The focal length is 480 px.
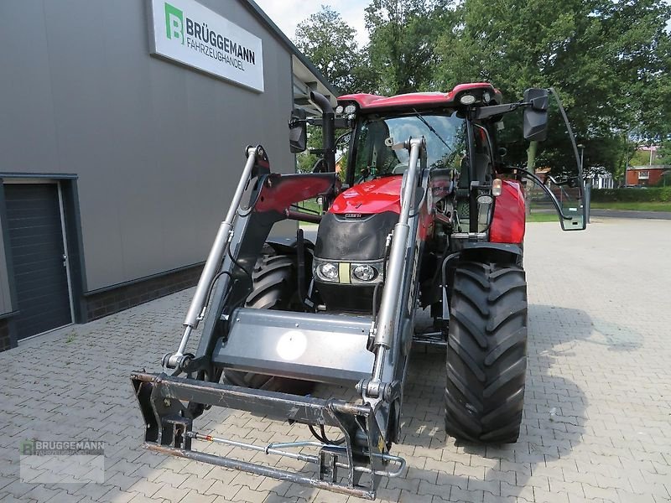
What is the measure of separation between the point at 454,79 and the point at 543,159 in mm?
8256

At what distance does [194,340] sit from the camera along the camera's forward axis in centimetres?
353

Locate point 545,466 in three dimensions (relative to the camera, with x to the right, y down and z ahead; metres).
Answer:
(1.37, 1.40, 3.16)

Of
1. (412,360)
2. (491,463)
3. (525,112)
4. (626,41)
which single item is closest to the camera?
(491,463)

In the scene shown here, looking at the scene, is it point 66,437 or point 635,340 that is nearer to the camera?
point 66,437

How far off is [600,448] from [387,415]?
1974 mm

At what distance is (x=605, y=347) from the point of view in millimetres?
5504

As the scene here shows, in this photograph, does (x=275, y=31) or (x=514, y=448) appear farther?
(x=275, y=31)

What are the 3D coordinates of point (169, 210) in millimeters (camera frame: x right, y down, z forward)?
(-2805, -703, 8211)

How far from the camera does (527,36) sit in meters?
22.9

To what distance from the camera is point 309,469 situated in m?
3.23

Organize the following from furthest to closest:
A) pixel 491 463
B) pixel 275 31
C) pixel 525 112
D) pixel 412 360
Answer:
pixel 275 31, pixel 412 360, pixel 525 112, pixel 491 463

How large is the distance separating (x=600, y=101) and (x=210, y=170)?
21057mm

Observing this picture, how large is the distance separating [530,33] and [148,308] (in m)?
22.5

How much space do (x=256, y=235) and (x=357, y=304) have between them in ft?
2.96

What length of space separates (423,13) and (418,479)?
35.5 meters

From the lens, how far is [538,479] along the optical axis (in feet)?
9.91

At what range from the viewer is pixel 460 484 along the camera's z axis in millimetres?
2982

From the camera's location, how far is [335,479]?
2213 mm

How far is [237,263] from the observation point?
3303mm

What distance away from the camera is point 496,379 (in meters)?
3.06

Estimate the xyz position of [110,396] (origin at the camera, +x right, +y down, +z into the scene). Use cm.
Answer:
(-204, 131, 439)

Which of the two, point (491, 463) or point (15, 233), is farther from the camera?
point (15, 233)
